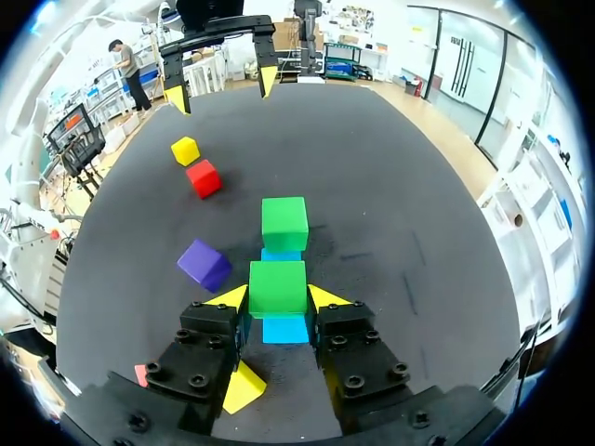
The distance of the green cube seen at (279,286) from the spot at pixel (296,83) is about 580 mm.
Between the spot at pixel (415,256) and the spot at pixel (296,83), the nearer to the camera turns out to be the spot at pixel (415,256).
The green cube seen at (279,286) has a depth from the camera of 94 mm.
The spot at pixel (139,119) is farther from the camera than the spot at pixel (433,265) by 2287 mm.
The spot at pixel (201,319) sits 64 mm from the camera.
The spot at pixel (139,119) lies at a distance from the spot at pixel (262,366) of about 3906 mm.
